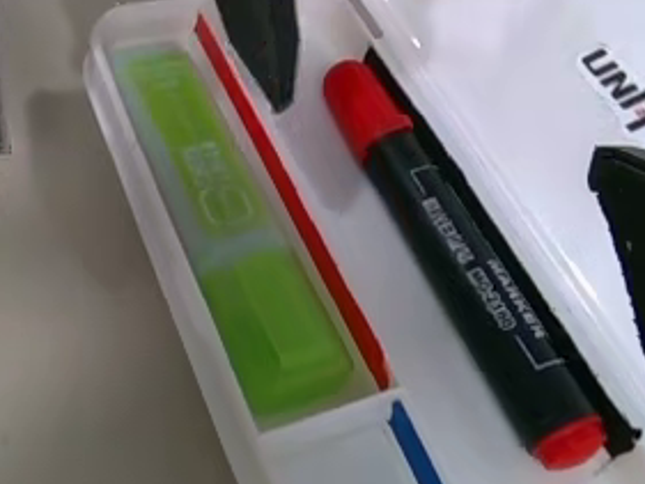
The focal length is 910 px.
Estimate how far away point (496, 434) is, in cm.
21.7
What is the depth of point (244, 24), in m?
0.249
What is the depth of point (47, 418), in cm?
20.7
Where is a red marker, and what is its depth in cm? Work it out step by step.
Position in the image: (455, 262)
Edge pixels: (337, 65), (582, 464)
Size in the image = √((582 - 337)² + (464 - 65)²) = 468 px
Real size ≈ 12.7 cm
Distance from the camera = focal length × real size / size in the image = 910 × 12.7 / 468 = 24.7 cm
